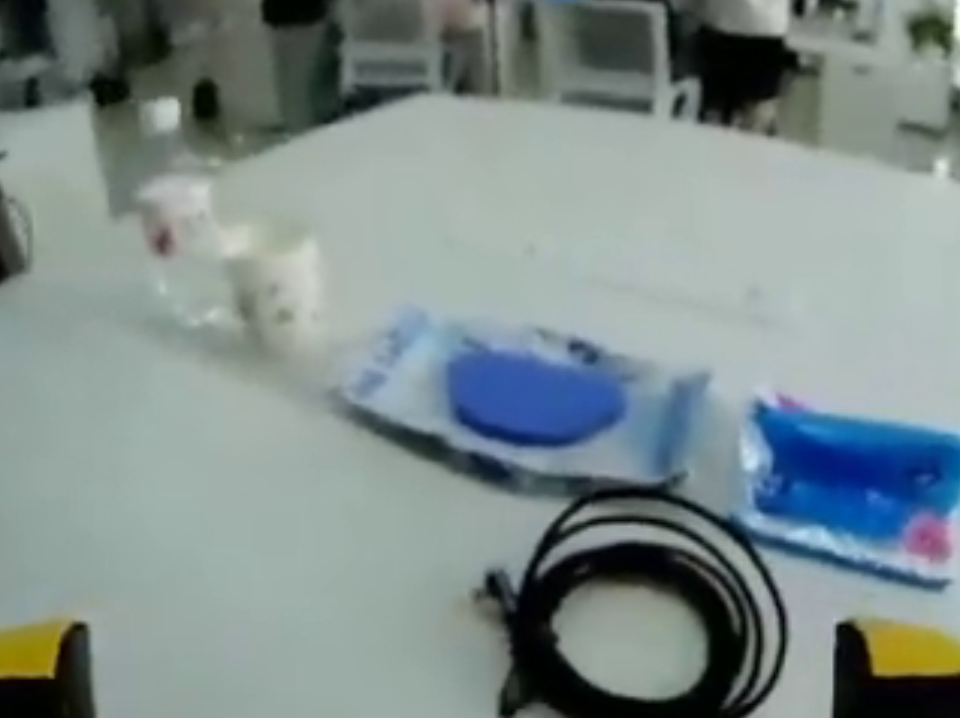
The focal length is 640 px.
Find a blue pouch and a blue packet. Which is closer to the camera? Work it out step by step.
Blue pouch: at (529, 396), depth ≈ 37.3 cm
Blue packet: at (858, 481), depth ≈ 28.2 cm
Compare the depths: 28.2 < 37.3
Answer: blue packet
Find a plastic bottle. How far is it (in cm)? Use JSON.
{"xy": [182, 245], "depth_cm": 43.9}
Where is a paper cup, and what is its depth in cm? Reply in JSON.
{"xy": [282, 288], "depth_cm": 40.7}
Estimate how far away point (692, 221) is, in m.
0.61
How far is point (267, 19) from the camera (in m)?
3.15
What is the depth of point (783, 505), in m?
0.29
